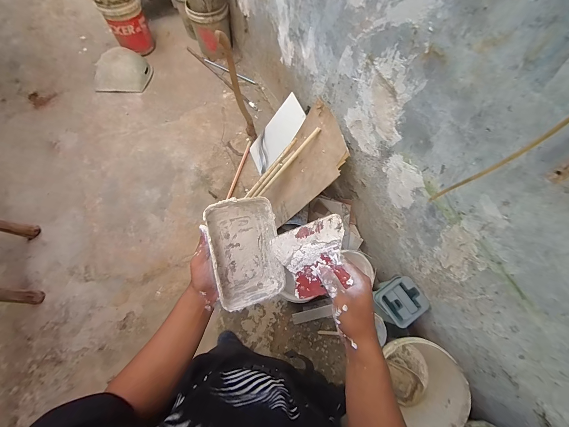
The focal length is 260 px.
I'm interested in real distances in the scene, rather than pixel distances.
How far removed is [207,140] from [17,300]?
4.793 ft

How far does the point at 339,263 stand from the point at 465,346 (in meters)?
1.021

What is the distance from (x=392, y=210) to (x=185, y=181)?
1360 millimetres

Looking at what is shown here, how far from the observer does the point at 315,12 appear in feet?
3.511

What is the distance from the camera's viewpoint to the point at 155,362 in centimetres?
39.4

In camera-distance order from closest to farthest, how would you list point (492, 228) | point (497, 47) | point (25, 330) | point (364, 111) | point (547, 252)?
point (497, 47)
point (547, 252)
point (492, 228)
point (364, 111)
point (25, 330)

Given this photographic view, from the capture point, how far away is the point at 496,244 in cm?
71.2

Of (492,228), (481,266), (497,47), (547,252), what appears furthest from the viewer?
(481,266)

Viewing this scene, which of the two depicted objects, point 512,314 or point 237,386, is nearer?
point 237,386

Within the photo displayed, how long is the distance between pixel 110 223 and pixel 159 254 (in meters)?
0.414

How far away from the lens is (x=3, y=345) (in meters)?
1.368

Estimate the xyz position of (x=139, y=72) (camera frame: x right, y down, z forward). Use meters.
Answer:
(-1.284, -1.254, 2.273)

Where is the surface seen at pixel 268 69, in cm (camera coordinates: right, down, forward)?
(-11.3, -103.6, 184.4)

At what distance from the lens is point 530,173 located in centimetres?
56.5

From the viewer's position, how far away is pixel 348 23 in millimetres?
915

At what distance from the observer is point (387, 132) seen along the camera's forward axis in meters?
0.940

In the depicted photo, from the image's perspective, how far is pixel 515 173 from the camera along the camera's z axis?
1.956 ft

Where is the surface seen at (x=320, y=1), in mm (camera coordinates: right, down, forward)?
(142, -843, 1016)

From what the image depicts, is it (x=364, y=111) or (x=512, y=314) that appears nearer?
(x=512, y=314)

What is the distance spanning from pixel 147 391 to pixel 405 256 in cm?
107.1

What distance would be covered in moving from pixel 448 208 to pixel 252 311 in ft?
3.605

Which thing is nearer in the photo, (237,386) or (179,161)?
(237,386)

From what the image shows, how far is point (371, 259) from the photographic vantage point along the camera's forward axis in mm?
1446
